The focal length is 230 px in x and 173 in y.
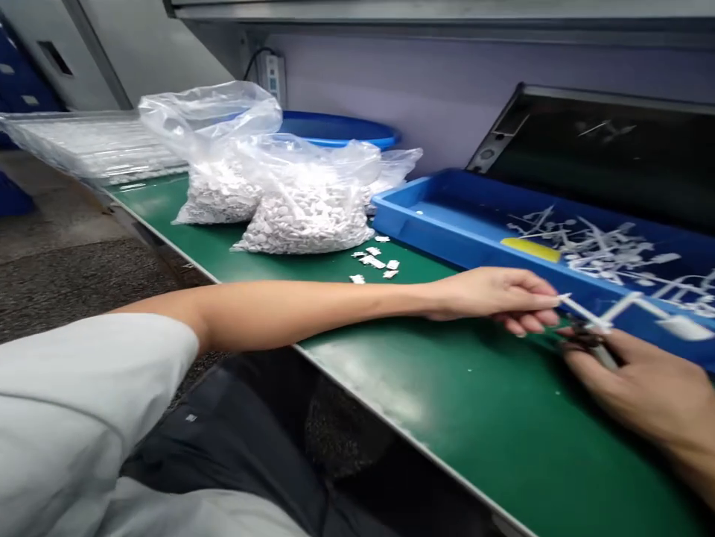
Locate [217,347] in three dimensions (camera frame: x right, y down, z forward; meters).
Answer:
(-0.121, 0.090, 0.189)

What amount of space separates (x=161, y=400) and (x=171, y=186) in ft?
1.92

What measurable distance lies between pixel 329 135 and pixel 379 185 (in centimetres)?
33.5

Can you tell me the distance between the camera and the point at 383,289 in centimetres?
23.8

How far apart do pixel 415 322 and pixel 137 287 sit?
168.9cm

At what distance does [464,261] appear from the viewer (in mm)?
384

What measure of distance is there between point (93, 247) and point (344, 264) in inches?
79.63

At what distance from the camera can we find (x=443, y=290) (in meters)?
0.24

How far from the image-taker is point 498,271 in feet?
0.88

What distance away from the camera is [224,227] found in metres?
0.37

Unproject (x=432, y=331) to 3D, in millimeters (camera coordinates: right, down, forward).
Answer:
(86, 98, 283)

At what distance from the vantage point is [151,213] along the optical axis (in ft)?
1.50

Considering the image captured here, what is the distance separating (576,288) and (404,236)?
239 mm

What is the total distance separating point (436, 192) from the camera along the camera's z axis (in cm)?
63.4

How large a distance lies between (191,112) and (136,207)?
0.31 metres

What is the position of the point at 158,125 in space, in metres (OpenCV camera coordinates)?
(-0.238, -0.226, 0.256)

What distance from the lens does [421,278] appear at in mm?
351

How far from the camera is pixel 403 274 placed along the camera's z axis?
354 millimetres
